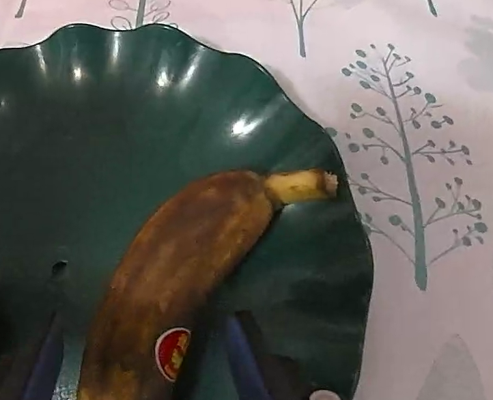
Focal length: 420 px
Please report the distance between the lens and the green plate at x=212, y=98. Looks like 0.18 m.
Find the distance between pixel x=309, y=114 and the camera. I'd say 0.20 m.
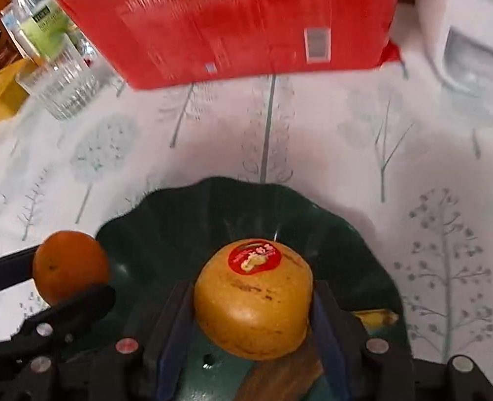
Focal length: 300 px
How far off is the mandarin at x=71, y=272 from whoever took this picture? The depth is 0.13 m.
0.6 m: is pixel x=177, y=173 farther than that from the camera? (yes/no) no
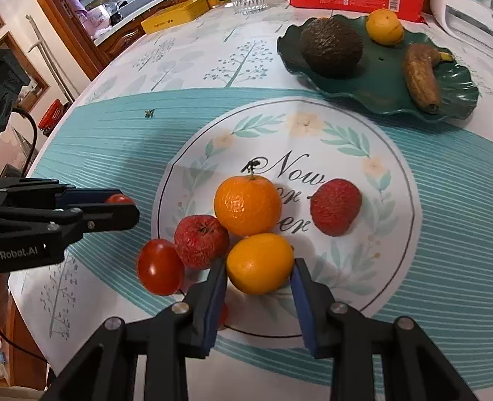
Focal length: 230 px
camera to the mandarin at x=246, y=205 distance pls Roughly 0.12 m.
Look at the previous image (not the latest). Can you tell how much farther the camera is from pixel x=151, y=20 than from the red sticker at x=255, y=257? Looks like 0.09 m.
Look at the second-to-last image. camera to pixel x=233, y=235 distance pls Its depth is about 0.20 m.
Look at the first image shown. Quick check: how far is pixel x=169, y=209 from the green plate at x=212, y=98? It comes to 0.06 m.
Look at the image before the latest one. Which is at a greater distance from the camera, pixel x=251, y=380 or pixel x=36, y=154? That's pixel x=36, y=154.
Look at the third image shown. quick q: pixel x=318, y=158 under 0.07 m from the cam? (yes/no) no
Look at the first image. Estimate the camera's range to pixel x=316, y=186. About 0.16 m from the camera.
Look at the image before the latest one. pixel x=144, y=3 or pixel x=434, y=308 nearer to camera Closer: pixel x=434, y=308
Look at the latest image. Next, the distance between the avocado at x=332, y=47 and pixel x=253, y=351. About 0.25 m, straight-line.
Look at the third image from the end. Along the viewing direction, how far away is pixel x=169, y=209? 0.14 m, roughly.
